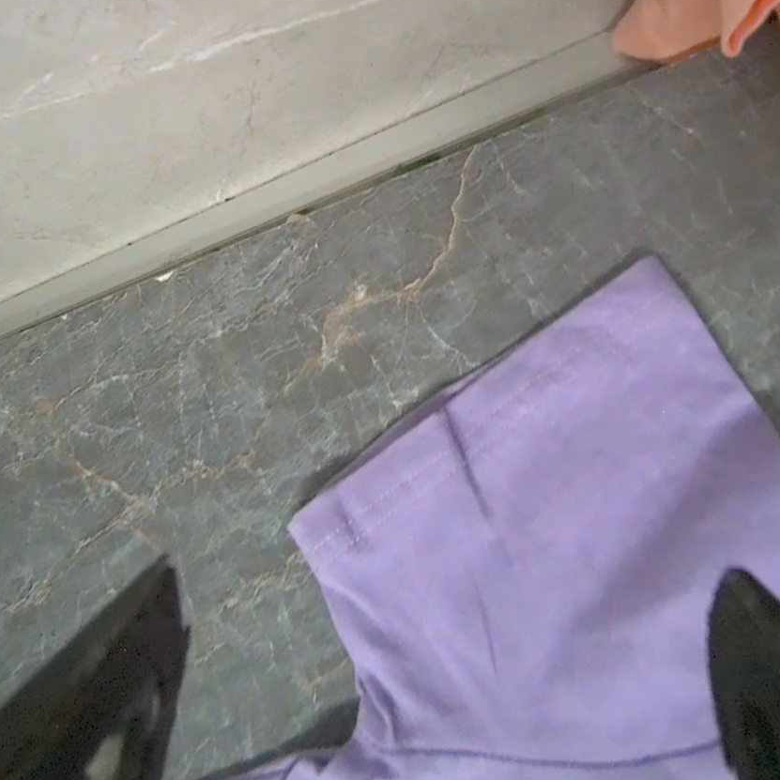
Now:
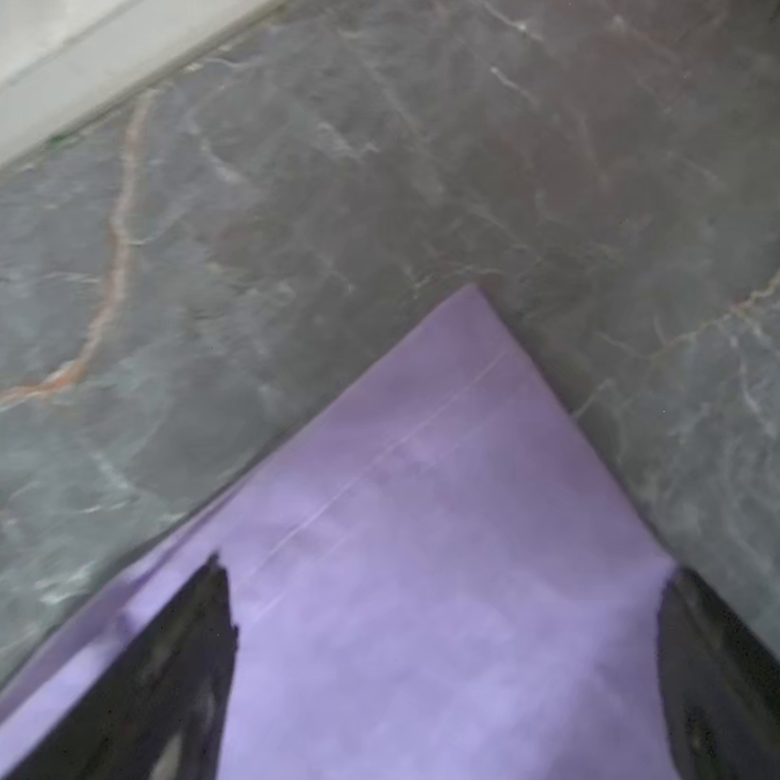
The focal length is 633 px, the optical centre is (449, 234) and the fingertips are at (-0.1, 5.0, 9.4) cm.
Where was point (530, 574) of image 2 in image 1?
[676, 403]
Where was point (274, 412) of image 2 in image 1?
[536, 313]
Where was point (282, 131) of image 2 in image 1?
[552, 171]
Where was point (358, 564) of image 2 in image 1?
[581, 390]
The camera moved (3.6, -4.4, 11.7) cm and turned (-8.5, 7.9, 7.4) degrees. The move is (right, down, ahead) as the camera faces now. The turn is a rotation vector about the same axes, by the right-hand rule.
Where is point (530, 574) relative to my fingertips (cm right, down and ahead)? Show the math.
Match in image 1: (676, 403)
Lens distortion: small
Without the rotation = (676, 403) rotated by (8.5, -7.9, -7.4) degrees = (590, 278)
Parallax in y = 278 - 574 = -296 px
Pixels from centre = 278 - 234 = 44 px
Depth = (focal length * move down - pixels from centre * move ahead) / parallax = (633 * (-4.4) - 44 * 11.7) / (-296) = (-2785.2 - 514.8) / (-296) = -3300 / (-296) = 11.1 cm
Right of the camera ~ 1.4 cm
Down from the camera ~ 5.6 cm
From the fingertips = (right, down, depth) - fingertips = (1.4, 5.6, 11.1) - (-0.1, 5.0, 9.4) = (1.5, 0.6, 1.7) cm
Is that point where the fingertips would close? maybe
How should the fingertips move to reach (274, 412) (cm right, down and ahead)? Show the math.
Match in image 1: (536, 313)
Lens distortion: small
Without the rotation = (536, 313) rotated by (8.5, -7.9, -7.4) degrees = (451, 212)
Parallax in y = 212 - 412 = -200 px
Pixels from centre = 212 - 234 = -22 px
Depth = (focal length * move down - pixels from centre * move ahead) / parallax = (633 * (-4.4) - (-22) * 11.7) / (-200) = (-2785.2 - (-257.4)) / (-200) = -2527.8 / (-200) = 12.6 cm
Right of the camera ~ -3.5 cm
Down from the camera ~ 3.3 cm
From the fingertips = (right, down, depth) - fingertips = (-3.5, 3.3, 12.6) - (-0.1, 5.0, 9.4) = (-3.4, -1.7, 3.2) cm
Is that point where the fingertips would close? no
